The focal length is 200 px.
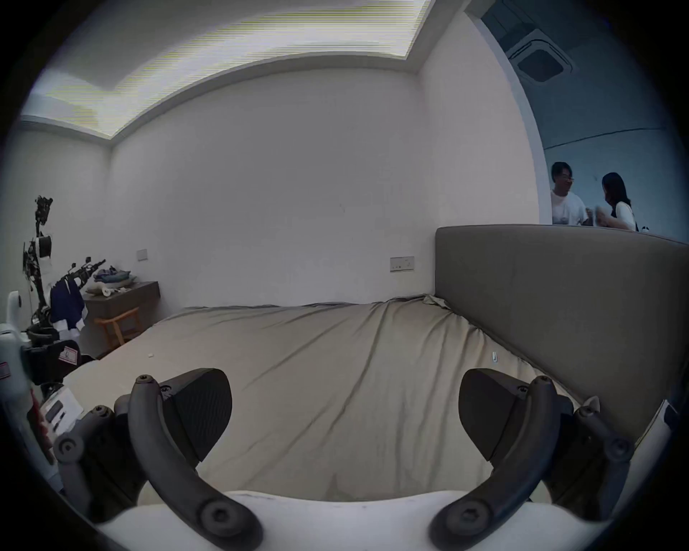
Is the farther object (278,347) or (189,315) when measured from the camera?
(189,315)

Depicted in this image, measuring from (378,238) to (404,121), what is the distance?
90.0 centimetres

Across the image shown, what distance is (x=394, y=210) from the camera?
1284 mm

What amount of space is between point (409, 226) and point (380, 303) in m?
0.559

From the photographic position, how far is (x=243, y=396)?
1.678 ft

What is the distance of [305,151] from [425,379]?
1.403 meters

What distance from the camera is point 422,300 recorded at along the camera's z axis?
4.403ft

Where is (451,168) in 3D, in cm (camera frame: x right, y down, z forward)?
(70.1, -70.9, 110.1)

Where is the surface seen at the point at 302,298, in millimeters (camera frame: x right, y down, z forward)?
(-288, 152, 1375)

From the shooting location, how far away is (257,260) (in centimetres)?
130.7

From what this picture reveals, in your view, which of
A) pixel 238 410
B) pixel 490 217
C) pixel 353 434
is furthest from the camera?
pixel 490 217

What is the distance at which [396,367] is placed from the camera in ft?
2.155

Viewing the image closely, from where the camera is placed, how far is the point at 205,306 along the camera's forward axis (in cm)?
134.9

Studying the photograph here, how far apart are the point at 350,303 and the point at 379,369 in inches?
29.57

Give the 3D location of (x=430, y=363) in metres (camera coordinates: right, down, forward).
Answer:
(0.307, 0.314, 0.649)

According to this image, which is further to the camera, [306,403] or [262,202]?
[262,202]

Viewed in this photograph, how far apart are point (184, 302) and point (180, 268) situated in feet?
0.927

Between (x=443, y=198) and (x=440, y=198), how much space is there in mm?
24

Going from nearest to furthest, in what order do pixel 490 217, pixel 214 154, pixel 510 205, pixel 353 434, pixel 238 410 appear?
pixel 353 434
pixel 238 410
pixel 510 205
pixel 490 217
pixel 214 154

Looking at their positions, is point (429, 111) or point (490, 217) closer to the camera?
point (490, 217)

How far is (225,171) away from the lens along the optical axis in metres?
1.164

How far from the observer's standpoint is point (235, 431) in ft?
1.235

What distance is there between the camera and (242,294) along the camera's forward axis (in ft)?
4.417
